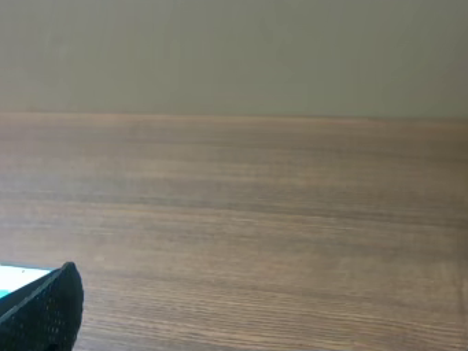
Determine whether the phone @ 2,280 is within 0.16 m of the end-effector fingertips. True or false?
false
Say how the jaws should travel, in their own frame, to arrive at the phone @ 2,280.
0.241 m to the left, 0.190 m down, 0.201 m forward
